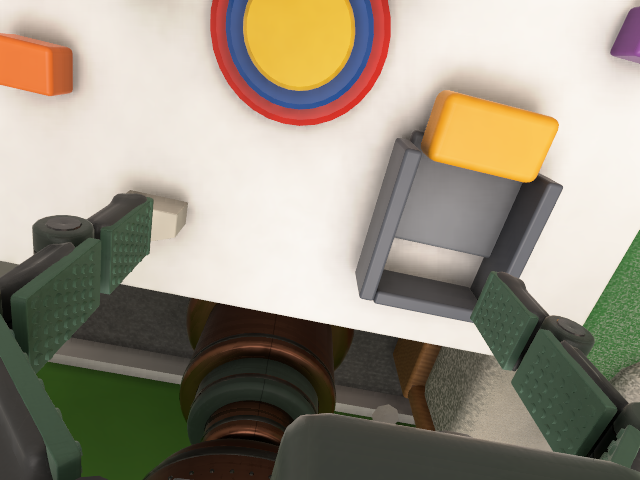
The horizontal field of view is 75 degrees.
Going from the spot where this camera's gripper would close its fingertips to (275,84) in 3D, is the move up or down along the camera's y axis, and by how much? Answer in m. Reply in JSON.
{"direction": "up", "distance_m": 0.128}

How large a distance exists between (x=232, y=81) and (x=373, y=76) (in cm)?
11.3

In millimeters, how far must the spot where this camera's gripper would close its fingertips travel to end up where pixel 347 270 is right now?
251

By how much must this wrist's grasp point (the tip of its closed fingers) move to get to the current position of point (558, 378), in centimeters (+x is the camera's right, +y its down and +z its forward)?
(7.0, 3.2, -4.8)

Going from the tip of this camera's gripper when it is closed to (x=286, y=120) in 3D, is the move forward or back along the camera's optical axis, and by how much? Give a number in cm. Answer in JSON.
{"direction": "forward", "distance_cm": 17.5}

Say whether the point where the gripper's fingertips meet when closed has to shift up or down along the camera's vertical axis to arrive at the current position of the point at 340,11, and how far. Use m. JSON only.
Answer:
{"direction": "up", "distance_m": 0.167}

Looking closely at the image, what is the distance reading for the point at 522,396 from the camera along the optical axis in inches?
5.47

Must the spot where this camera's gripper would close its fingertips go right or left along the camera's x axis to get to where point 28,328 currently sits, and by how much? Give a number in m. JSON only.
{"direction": "left", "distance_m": 0.068}

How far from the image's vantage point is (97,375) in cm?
141.2

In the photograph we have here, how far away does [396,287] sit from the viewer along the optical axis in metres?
0.388

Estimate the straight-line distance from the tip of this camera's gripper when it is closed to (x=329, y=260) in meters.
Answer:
0.244

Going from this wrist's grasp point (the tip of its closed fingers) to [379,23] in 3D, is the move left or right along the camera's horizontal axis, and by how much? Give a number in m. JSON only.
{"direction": "right", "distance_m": 0.044}

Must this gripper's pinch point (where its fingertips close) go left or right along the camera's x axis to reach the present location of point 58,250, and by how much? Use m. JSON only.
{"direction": "left", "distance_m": 0.072}

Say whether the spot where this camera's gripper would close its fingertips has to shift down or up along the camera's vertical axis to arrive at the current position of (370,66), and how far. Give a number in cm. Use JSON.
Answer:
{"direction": "up", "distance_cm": 14.6}

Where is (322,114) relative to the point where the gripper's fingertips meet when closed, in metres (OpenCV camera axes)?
(0.001, -0.112, 0.171)

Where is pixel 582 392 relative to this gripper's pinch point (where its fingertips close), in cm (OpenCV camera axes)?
(7.1, 3.3, -5.8)

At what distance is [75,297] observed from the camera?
0.375ft

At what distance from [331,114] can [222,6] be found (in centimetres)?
11.3

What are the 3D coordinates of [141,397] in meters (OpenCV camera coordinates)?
(-0.589, 0.519, 1.373)
